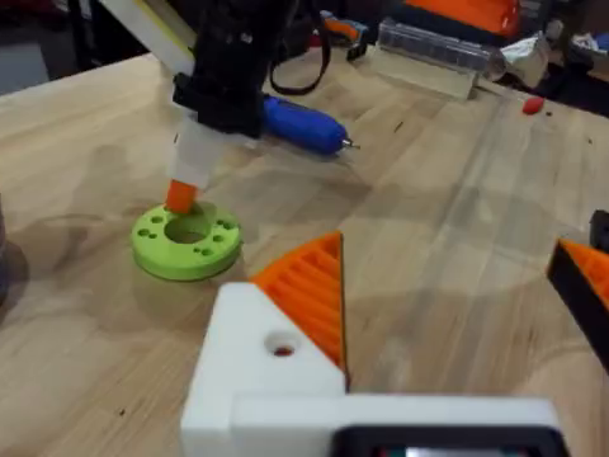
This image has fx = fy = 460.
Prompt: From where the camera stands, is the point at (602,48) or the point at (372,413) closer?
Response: point at (372,413)

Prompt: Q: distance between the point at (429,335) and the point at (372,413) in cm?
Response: 26

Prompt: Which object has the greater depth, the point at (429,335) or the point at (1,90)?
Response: point at (1,90)

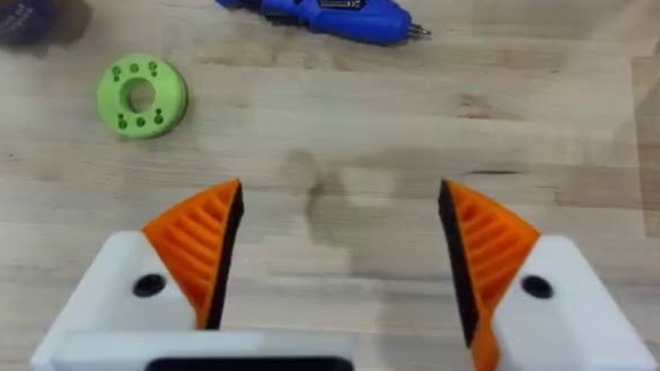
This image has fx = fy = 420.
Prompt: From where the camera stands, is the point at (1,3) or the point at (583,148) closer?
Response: point at (1,3)

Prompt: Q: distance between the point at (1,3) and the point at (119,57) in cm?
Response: 11

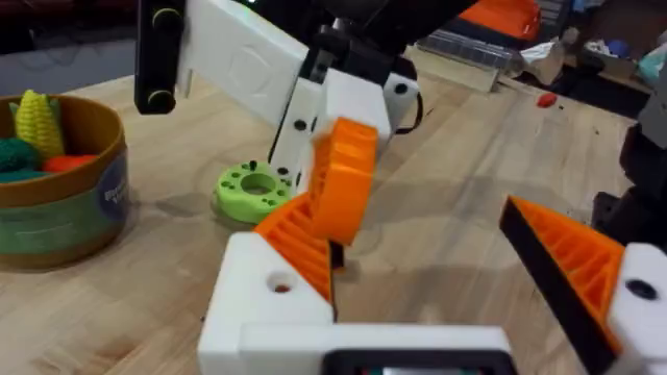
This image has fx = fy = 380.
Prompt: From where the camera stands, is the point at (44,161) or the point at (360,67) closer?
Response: point at (360,67)

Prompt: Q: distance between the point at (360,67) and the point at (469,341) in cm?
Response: 17

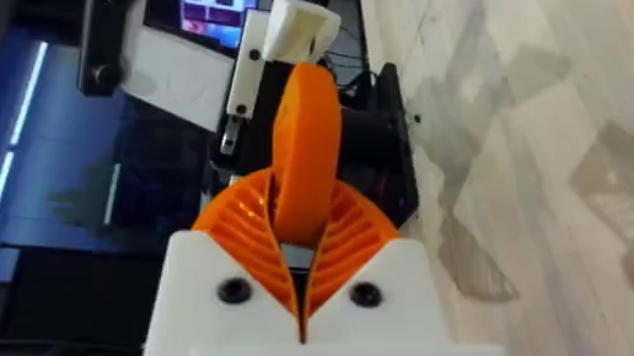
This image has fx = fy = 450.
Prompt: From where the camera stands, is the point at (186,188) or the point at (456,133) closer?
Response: point at (456,133)

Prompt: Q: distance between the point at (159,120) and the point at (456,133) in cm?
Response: 313

